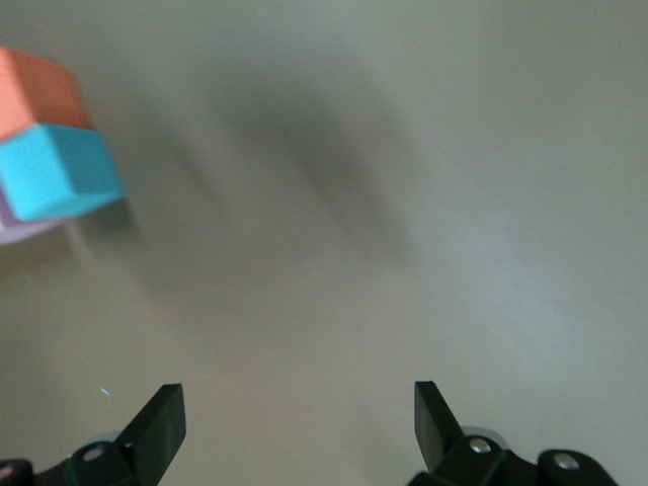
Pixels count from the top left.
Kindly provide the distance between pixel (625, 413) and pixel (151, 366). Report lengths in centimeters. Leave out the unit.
42.4
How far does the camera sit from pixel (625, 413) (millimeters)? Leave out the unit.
313
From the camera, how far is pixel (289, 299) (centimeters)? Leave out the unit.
35.2
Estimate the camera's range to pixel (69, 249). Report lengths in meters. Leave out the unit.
0.388
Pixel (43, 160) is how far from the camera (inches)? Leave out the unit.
12.2
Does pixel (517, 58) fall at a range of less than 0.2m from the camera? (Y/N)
N.
